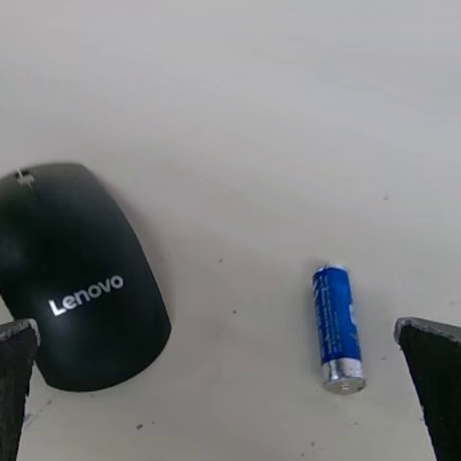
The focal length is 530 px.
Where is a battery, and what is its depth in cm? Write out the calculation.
Pixel: (333, 294)
Endpoints: (328, 266), (345, 394)
Size in pixels = √((345 − 328)² + (394 − 266)²) = 129 px
Real size ≈ 4.7 cm
Depth = focal length × real size ÷ size in pixels = 530 × 4.7 ÷ 129 = 19.3 cm
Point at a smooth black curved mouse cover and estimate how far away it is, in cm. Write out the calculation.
Pixel: (56, 241)
Endpoints: (8, 306), (138, 242)
Size in pixels = √((138 − 8)² + (306 − 242)²) = 145 px
Real size ≈ 5.2 cm
Depth = focal length × real size ÷ size in pixels = 530 × 5.2 ÷ 145 = 19.0 cm
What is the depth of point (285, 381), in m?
0.185
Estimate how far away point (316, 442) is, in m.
0.170
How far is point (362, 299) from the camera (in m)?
0.203
